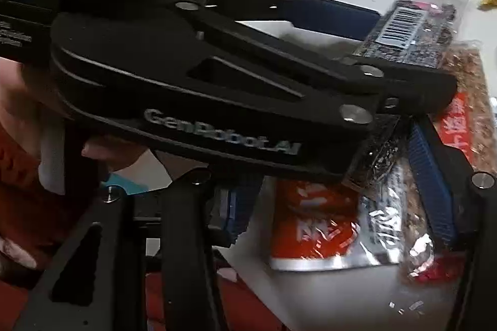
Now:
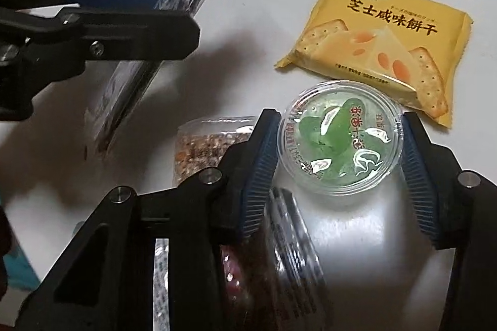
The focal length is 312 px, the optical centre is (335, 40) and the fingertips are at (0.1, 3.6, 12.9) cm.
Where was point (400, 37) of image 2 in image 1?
out of view
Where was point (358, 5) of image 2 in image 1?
out of view
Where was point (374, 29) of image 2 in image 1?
out of view
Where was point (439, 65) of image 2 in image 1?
out of view
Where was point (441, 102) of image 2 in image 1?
out of view
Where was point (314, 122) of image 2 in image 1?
out of view
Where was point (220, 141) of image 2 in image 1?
[461, 54]
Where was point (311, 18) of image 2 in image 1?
out of view
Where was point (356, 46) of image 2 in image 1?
out of view
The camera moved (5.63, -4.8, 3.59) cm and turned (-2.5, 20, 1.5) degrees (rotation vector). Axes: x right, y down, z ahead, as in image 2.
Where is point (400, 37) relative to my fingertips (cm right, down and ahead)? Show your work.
Same point in image 1: out of view, so can't triangulate
Depth ~ 16.3 cm
Right of the camera = (x - centre x) * depth / focal length = (400 - 335) * 16.3 / 312 = 3.4 cm
Down from the camera = (y - centre y) * depth / focal length = (37 - 40) * 16.3 / 312 = -0.2 cm
From the fingertips = (right, down, depth) - fingertips = (3.4, -0.2, 16.3) - (0.1, 3.6, 12.9) = (3.3, -3.8, 3.4) cm
If I closed now, would that point be between the fingertips? no
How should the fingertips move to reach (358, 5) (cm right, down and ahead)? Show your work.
Same point in image 1: out of view, so can't triangulate
Depth ~ 17.8 cm
Right of the camera = (x - centre x) * depth / focal length = (358 - 335) * 17.8 / 312 = 1.3 cm
Down from the camera = (y - centre y) * depth / focal length = (5 - 40) * 17.8 / 312 = -2.0 cm
From the fingertips = (right, down, depth) - fingertips = (1.3, -2.0, 17.8) - (0.1, 3.6, 12.9) = (1.2, -5.6, 4.9) cm
If I closed now, would that point be between the fingertips? no
